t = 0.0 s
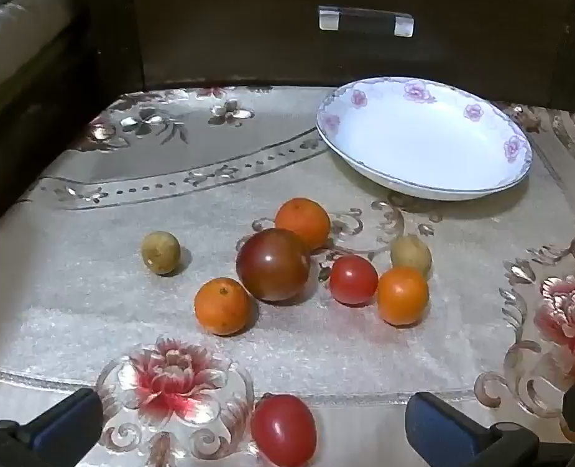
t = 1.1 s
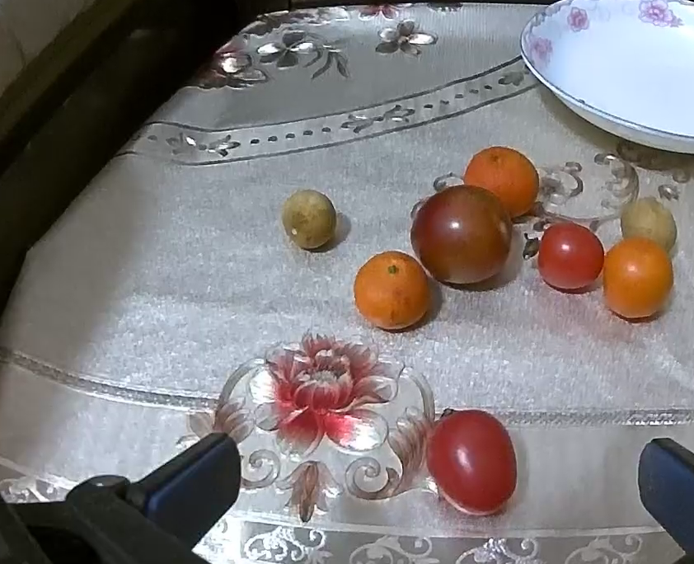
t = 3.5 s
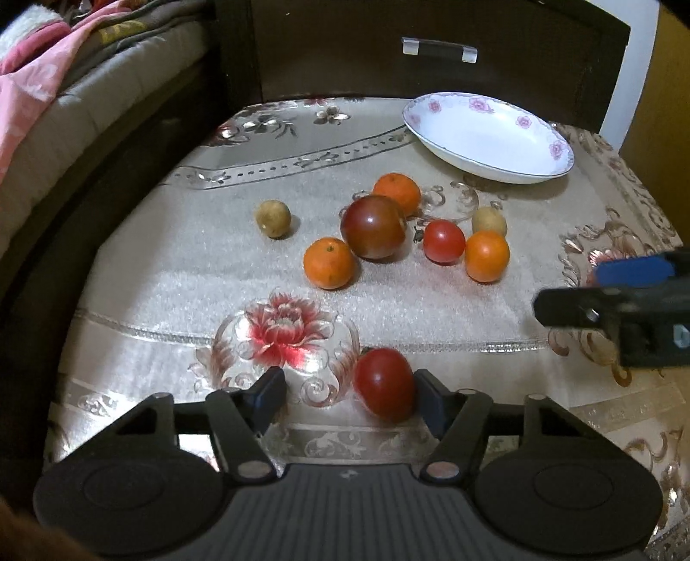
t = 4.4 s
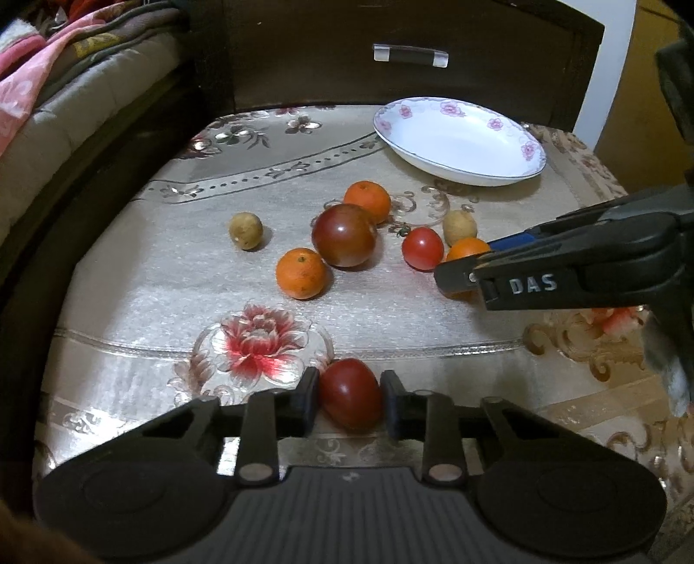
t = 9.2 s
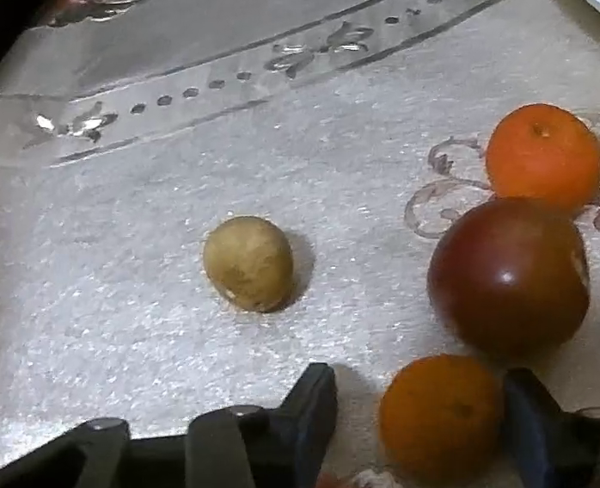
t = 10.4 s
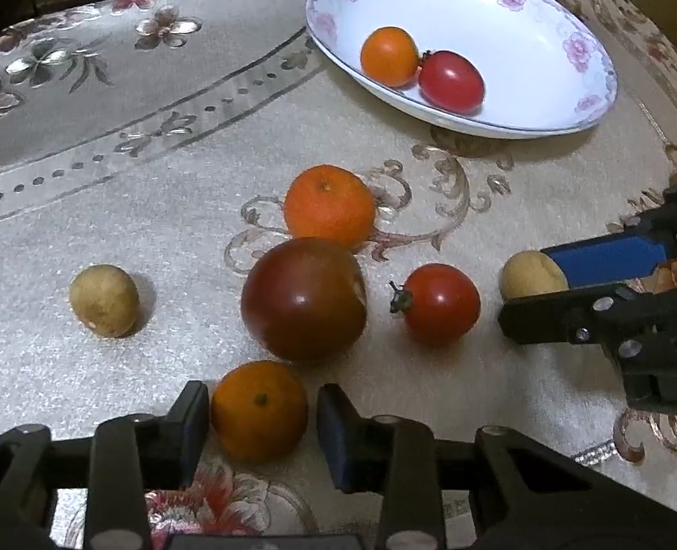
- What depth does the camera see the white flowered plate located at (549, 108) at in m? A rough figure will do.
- 0.25 m.
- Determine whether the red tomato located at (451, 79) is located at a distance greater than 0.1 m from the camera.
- Yes.
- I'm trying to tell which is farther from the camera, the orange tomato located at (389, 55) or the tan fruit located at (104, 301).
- The orange tomato.
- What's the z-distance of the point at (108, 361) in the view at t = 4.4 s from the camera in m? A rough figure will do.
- 0.16 m.
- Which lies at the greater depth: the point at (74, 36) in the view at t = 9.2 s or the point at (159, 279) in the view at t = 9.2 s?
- The point at (74, 36) in the view at t = 9.2 s.
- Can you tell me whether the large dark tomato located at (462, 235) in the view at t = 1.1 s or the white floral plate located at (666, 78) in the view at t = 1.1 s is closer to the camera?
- The large dark tomato.
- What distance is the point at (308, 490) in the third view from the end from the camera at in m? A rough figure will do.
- 0.05 m.
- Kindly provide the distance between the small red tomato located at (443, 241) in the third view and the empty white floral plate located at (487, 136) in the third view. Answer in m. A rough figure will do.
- 0.20 m.
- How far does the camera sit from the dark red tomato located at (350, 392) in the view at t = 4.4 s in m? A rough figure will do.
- 0.14 m.
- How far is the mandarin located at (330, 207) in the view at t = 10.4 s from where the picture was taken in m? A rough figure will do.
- 0.18 m.
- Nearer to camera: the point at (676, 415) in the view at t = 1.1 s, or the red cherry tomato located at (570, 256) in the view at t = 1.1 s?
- The point at (676, 415) in the view at t = 1.1 s.
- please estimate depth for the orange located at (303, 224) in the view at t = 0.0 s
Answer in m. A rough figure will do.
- 0.29 m.
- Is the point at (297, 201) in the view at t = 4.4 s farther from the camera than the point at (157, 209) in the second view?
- No.
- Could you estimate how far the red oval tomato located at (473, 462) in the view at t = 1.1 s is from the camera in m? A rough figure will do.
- 0.18 m.
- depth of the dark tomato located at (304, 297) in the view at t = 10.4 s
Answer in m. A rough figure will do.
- 0.15 m.
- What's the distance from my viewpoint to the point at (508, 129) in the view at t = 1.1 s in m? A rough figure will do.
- 0.33 m.
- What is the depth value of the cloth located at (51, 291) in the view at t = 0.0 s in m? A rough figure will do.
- 0.26 m.
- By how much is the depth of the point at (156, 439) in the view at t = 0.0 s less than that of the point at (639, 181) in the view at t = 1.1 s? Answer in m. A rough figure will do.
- 0.09 m.
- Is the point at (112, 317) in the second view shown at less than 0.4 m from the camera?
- Yes.
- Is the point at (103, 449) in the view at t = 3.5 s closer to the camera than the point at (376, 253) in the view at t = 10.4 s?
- Yes.
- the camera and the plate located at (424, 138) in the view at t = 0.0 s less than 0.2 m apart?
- No.
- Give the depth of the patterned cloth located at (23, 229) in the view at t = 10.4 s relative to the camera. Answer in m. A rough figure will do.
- 0.19 m.
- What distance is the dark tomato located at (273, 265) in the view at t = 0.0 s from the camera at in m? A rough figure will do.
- 0.25 m.
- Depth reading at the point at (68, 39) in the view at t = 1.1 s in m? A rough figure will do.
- 0.31 m.
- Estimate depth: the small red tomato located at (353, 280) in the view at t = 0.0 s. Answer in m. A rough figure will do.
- 0.26 m.
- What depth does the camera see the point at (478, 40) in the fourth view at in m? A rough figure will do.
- 0.28 m.
